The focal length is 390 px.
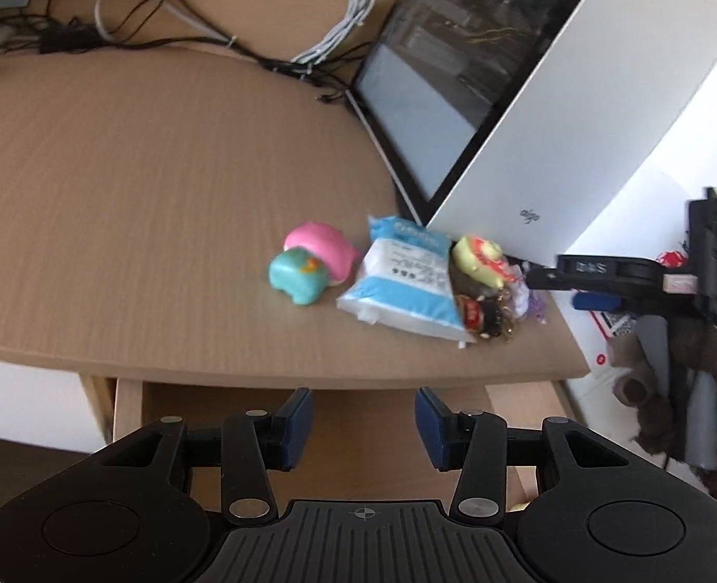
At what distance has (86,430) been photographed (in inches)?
8.80

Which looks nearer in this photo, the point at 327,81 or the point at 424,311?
the point at 424,311

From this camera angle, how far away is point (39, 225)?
19.1 centimetres

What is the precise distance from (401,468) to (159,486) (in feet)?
1.03

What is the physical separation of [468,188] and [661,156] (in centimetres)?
23.8

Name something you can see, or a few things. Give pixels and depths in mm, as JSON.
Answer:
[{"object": "open drawer", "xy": [362, 406], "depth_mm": 363}, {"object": "desktop", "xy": [129, 219], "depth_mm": 231}]

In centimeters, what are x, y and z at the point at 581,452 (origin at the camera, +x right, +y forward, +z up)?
(5.3, 7.5, -3.8)

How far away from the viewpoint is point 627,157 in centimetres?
30.3

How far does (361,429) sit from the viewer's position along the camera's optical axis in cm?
34.7

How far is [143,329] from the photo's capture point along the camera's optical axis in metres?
0.19

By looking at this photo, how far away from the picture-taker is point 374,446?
0.34 m

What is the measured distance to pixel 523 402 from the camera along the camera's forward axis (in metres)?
0.39

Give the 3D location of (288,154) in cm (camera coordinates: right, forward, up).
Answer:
(-7.2, 37.9, 14.2)

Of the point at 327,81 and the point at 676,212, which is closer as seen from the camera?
the point at 676,212

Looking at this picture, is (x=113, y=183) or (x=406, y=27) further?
(x=406, y=27)

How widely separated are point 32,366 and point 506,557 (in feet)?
0.74

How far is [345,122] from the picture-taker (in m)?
0.51

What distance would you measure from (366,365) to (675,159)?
0.38 metres
